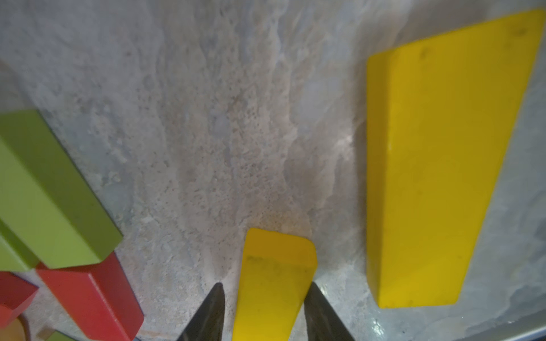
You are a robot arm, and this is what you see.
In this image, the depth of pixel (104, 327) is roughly 10.9 cm.
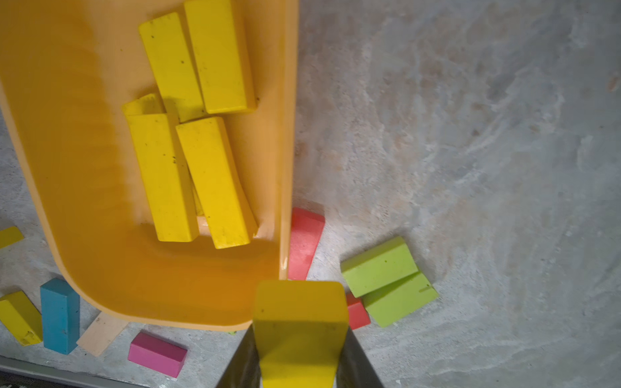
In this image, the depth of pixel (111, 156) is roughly 17.7 cm.
